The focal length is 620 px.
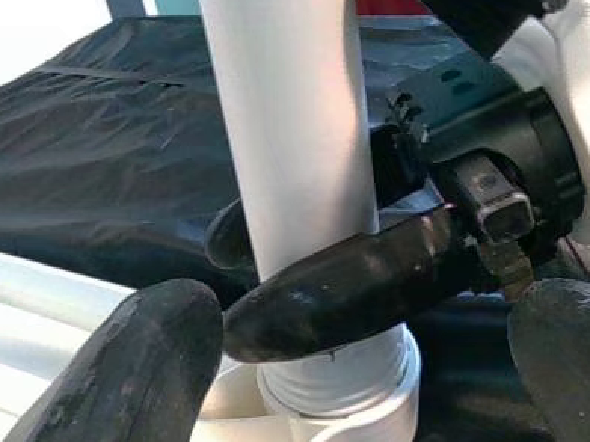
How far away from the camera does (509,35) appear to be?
13.9cm

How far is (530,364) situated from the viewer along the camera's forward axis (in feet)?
0.308

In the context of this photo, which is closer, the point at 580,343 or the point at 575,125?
the point at 580,343

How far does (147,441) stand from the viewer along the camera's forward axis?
2.62 inches

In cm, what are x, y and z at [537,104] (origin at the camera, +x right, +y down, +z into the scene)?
(6.0, -2.9, 15.1)

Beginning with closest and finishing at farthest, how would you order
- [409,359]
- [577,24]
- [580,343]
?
[580,343], [577,24], [409,359]

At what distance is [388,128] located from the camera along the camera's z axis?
0.185m

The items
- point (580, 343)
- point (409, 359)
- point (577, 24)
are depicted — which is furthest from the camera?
point (409, 359)

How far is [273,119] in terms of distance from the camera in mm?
158

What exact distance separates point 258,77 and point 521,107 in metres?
0.066

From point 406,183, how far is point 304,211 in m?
0.038

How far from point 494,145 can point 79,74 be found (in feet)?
1.805

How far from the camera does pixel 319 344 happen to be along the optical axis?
160 millimetres

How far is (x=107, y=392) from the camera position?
0.066 meters

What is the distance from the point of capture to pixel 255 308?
0.536ft

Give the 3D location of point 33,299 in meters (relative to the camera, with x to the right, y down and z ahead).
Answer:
(-0.117, 0.035, 0.279)

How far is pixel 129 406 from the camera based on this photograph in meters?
0.066

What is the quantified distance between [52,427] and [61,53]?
69.7cm

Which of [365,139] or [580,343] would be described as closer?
[580,343]

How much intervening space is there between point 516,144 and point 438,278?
0.038 metres

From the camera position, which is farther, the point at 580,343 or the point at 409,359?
the point at 409,359

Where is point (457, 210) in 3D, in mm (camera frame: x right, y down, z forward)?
(41, -3, 153)

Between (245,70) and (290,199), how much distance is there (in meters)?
0.035
